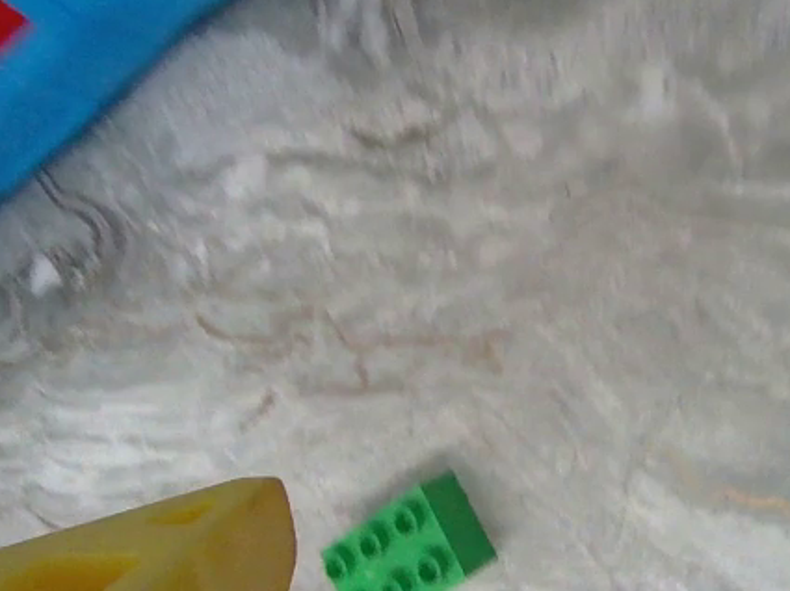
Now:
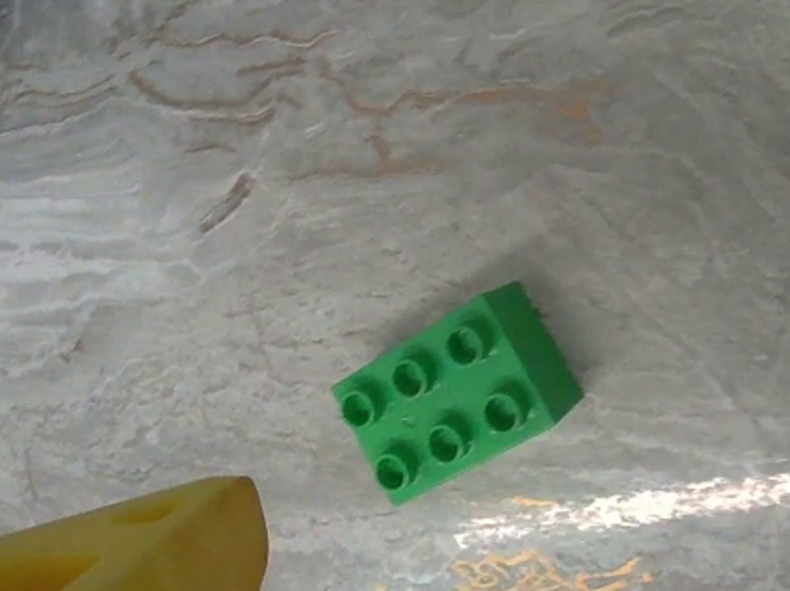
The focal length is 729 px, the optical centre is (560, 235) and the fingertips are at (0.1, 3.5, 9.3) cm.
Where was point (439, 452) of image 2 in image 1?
out of view
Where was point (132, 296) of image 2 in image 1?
[188, 478]
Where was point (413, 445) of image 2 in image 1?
out of view
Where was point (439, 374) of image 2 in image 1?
[389, 541]
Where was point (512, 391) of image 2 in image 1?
[435, 554]
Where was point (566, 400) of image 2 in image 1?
[479, 560]
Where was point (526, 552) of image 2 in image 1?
out of view
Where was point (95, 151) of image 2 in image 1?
[169, 369]
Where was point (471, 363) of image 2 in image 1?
[409, 534]
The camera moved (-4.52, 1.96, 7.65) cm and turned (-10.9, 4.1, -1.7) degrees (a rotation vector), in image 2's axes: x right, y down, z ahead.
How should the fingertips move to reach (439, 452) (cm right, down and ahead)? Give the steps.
In image 1: out of view, so can't triangulate
Estimated depth: about 16.0 cm
Right of the camera = (x - centre x) * depth / focal length = (439 - 560) * 16.0 / 729 = -2.7 cm
Down from the camera = (y - centre y) * depth / focal length = (452 - 235) * 16.0 / 729 = 4.8 cm
From the fingertips = (right, down, depth) - fingertips = (-2.7, 4.8, 16.0) - (0.1, 3.5, 9.3) = (-2.8, 1.3, 6.7) cm
Between the fingers? no
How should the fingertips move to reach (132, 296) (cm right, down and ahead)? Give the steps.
In image 1: (188, 478)
Lens distortion: small, but the shift is too small to rely on once the turn is undone
Estimated depth: about 21.6 cm
Right of the camera = (x - centre x) * depth / focal length = (132 - 560) * 21.6 / 729 = -12.7 cm
Down from the camera = (y - centre y) * depth / focal length = (296 - 235) * 21.6 / 729 = 1.8 cm
From the fingertips = (right, down, depth) - fingertips = (-12.7, 1.8, 21.6) - (0.1, 3.5, 9.3) = (-12.8, -1.7, 12.3) cm
Between the fingers? no
